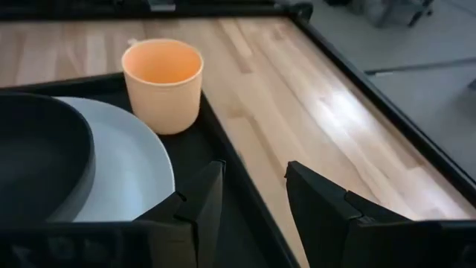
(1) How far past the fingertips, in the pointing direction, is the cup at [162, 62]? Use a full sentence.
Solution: Along the tool axis, the cup at [162, 62] sits beyond the tool tip by 8.4 in.
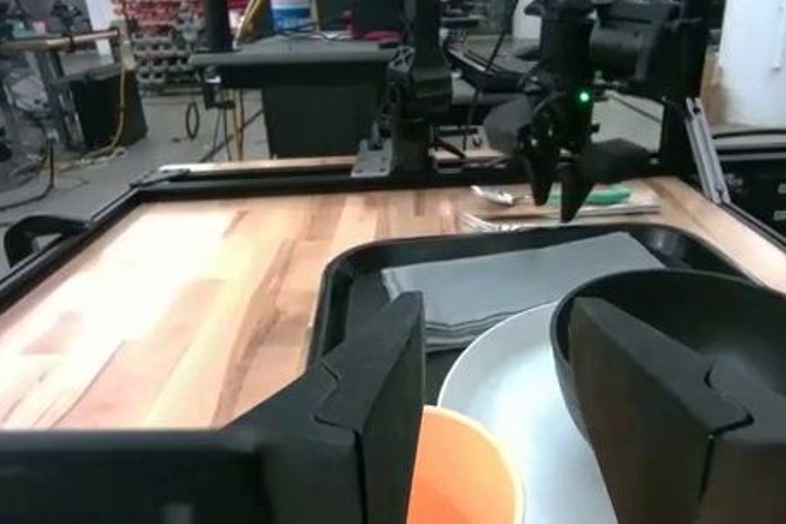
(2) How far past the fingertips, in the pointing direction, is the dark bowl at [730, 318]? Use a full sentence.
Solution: Along the tool axis, the dark bowl at [730, 318] sits beyond the tool tip by 7.9 in.
